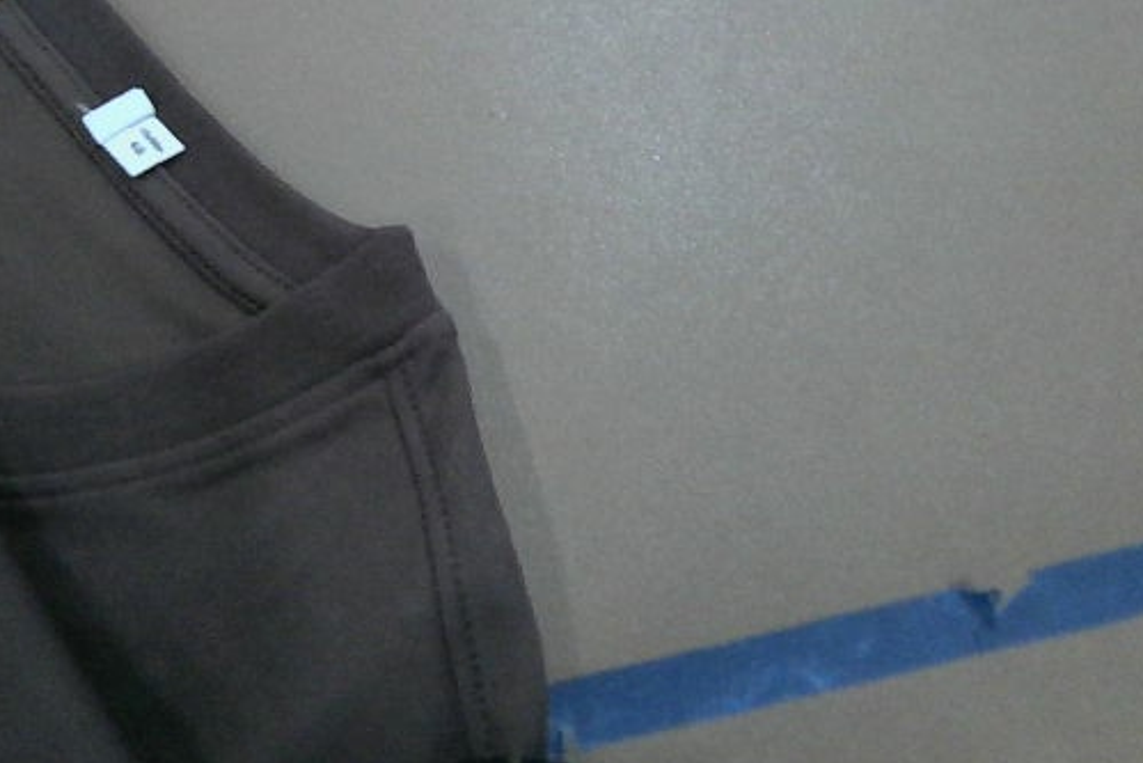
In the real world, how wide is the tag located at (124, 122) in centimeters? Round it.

~1 cm.

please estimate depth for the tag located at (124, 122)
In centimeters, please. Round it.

~21 cm.

